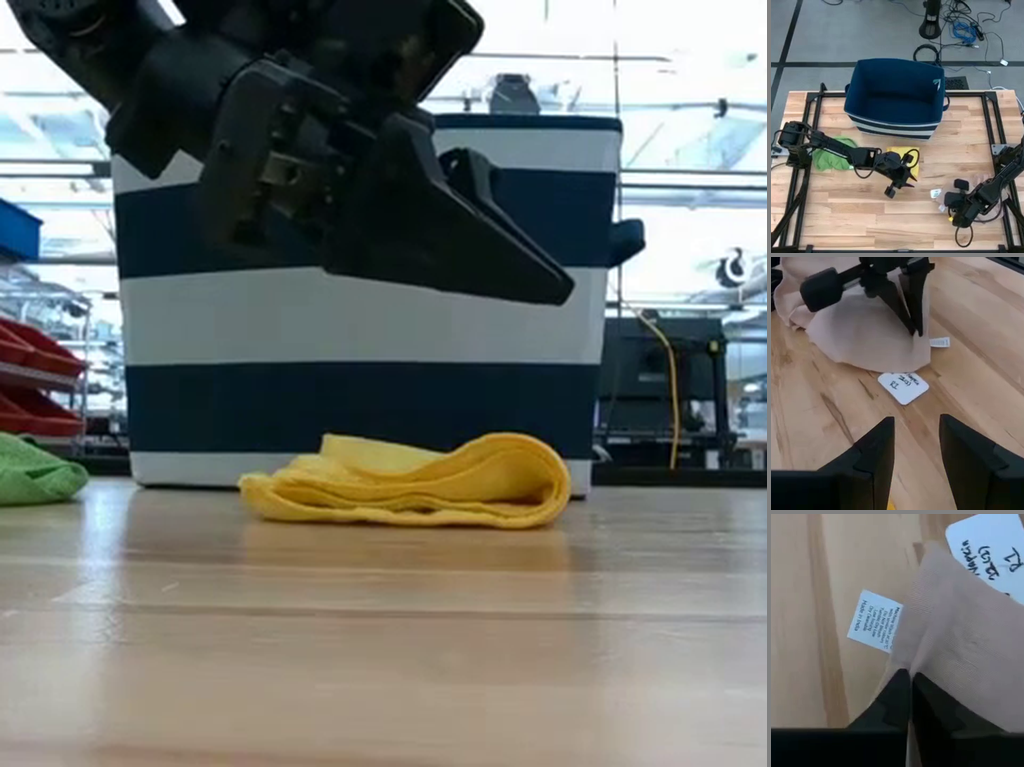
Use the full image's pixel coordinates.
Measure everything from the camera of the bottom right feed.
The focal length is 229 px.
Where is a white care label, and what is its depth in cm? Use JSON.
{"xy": [875, 620], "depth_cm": 10.2}
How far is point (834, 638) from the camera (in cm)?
10.6
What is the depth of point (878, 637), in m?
0.101
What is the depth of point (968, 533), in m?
0.102
